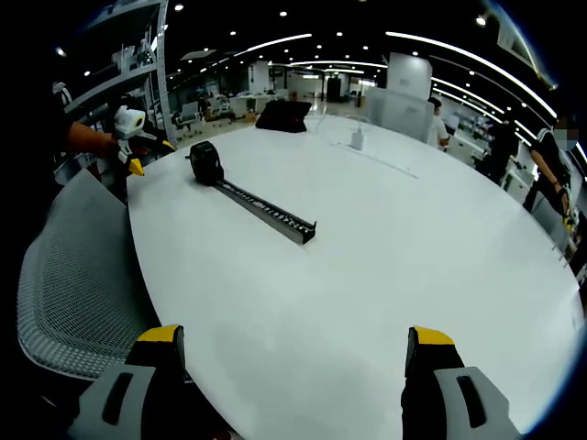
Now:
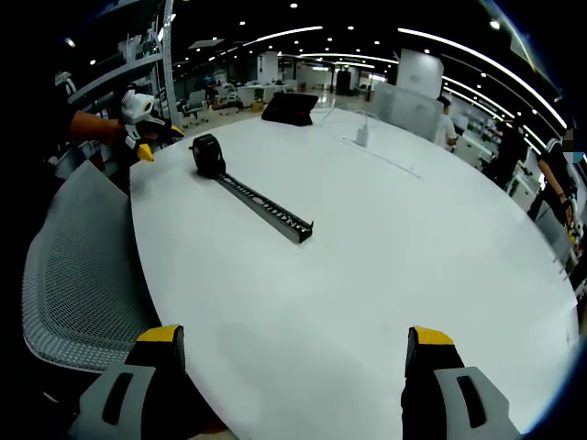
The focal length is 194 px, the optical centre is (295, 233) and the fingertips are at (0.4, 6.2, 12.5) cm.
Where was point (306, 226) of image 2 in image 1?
[309, 226]
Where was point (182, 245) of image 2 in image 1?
[183, 250]
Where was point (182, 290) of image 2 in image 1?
[185, 294]
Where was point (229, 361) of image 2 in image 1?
[230, 363]
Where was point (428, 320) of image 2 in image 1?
[430, 321]
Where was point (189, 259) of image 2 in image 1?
[190, 264]
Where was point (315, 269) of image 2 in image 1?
[320, 268]
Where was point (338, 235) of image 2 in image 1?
[341, 234]
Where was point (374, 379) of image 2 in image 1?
[379, 377]
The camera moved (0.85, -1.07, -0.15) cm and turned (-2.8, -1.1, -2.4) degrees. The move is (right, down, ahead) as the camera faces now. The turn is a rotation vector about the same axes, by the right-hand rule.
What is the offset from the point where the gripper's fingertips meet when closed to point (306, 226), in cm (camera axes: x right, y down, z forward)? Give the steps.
In image 1: (309, 226)
Lens distortion: small
Without the rotation = (309, 226) rotated by (2.8, 1.1, 2.4) degrees = (313, 217)
Parallax in y = 217 - 226 = -9 px, too small to triangulate
Depth by eye ~ 24.8 cm
Right of the camera = (x - centre x) * depth / focal length = (306 - 295) * 24.8 / 194 = 1.4 cm
Down from the camera = (y - centre y) * depth / focal length = (226 - 233) * 24.8 / 194 = -0.9 cm
From the fingertips = (right, down, depth) - fingertips = (1.4, -0.9, 24.8) - (0.4, 6.2, 12.5) = (1.0, -7.1, 12.3) cm
Between the fingers? no
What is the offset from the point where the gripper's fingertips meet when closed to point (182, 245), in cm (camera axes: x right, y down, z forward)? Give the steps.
In image 1: (183, 250)
Lens distortion: too large to triangulate
Depth by eye ~ 23.8 cm
Right of the camera ~ -15.7 cm
Down from the camera ~ 1.7 cm
From the fingertips = (right, down, depth) - fingertips = (-15.7, 1.7, 23.8) - (0.4, 6.2, 12.5) = (-16.1, -4.5, 11.3) cm
Between the fingers? no
